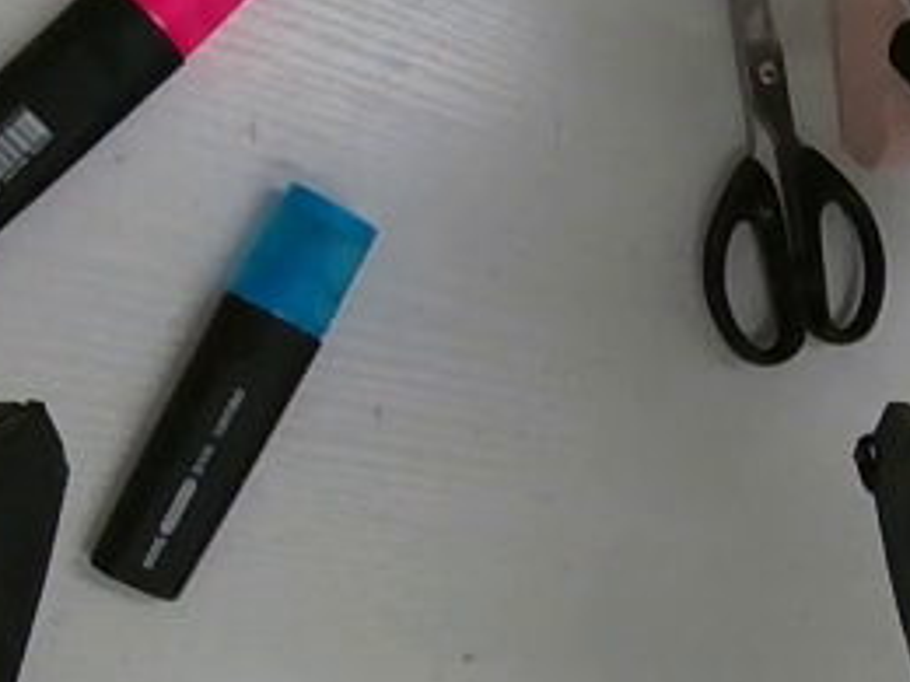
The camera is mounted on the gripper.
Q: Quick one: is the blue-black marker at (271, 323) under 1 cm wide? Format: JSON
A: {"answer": false}
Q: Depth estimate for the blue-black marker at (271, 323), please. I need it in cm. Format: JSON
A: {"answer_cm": 33.1}
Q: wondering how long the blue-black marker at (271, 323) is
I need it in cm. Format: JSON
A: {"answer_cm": 10.3}
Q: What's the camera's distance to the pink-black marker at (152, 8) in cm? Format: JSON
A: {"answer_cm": 31.6}
